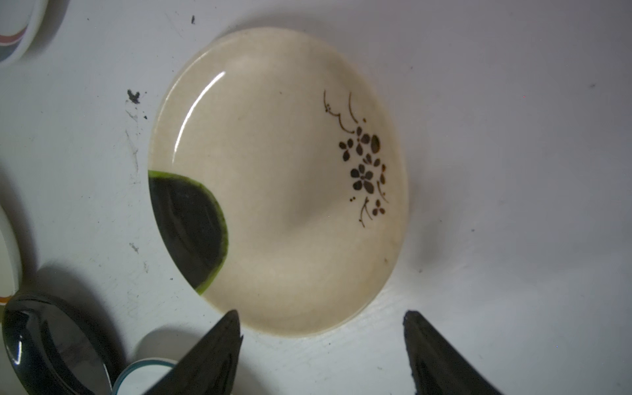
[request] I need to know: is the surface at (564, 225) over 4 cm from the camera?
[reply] Yes
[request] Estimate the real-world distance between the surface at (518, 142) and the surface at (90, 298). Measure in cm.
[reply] Around 34.4 cm
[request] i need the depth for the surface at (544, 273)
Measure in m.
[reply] Around 0.099 m
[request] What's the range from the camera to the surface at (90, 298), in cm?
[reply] Around 21.0 cm
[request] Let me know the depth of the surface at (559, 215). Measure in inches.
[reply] Around 3.7 in
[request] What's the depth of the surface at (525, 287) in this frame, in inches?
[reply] Around 4.0 in
